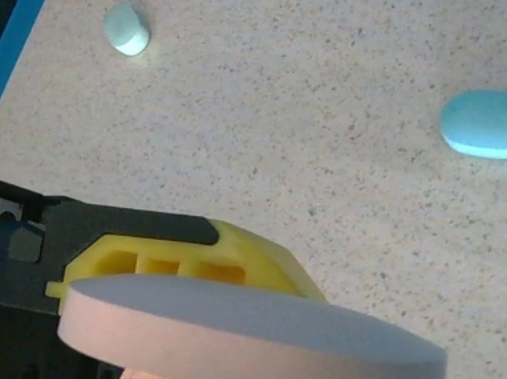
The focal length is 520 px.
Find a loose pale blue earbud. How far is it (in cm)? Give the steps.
Pixel: (124, 27)
Edge pixels: (111, 9), (140, 52)
Apparent size = √((140 − 111)² + (52 − 9)²) = 52 px
Actual size ≈ 5.7 cm
Distance from the camera = focal length × actual size ÷ apparent size = 520 × 5.7 ÷ 52 = 57.0 cm
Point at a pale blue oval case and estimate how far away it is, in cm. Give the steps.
Pixel: (491, 123)
Edge pixels: (492, 90), (492, 158)
Apparent size = 158 − 90 = 68 px
Actual size ≈ 4.4 cm
Distance from the camera = focal length × actual size ÷ apparent size = 520 × 4.4 ÷ 68 = 33.6 cm
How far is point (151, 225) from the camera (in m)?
0.118
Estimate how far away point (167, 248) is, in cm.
11.4
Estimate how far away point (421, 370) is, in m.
0.068
